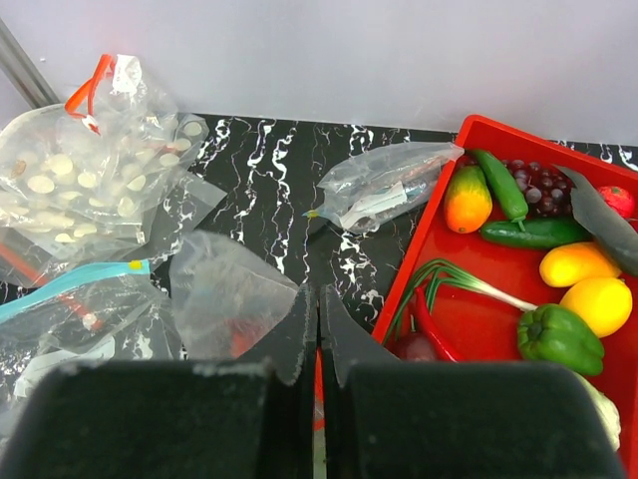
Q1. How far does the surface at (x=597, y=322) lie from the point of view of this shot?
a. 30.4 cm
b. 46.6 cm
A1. b

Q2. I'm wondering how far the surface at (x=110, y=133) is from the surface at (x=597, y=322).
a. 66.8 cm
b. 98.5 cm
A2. a

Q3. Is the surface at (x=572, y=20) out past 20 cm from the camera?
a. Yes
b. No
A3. a

